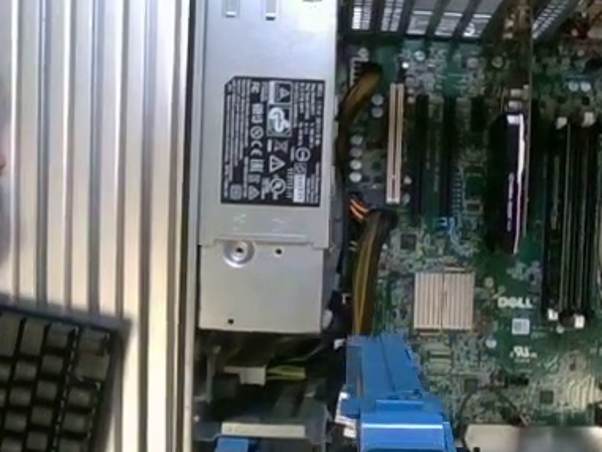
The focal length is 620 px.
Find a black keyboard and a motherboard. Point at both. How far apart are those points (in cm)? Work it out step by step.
Black keyboard: at (26, 376), depth ~ 45.0 cm
Motherboard: at (569, 278), depth ~ 45.8 cm
Offset across the image ~ 40.4 cm
Depth offset = 45.8 - 45.0 = 0.8 cm
Straight-line distance = sqrt(offset across the image**2 + depth offset**2) = sqrt(40.4**2 + 0.8**2) = 40.4 cm
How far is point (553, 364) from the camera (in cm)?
47.4
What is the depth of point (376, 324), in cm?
47.0
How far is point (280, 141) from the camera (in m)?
0.315
